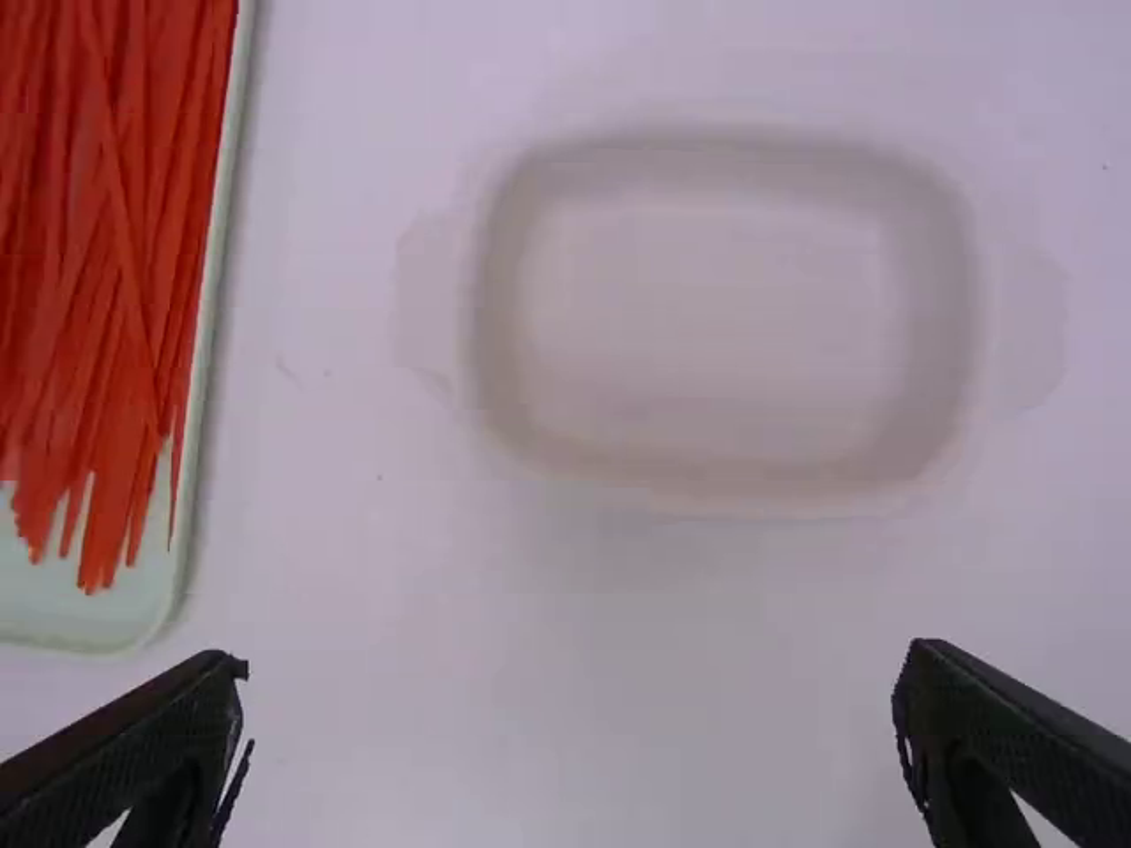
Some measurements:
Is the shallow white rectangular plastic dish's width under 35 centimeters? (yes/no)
yes
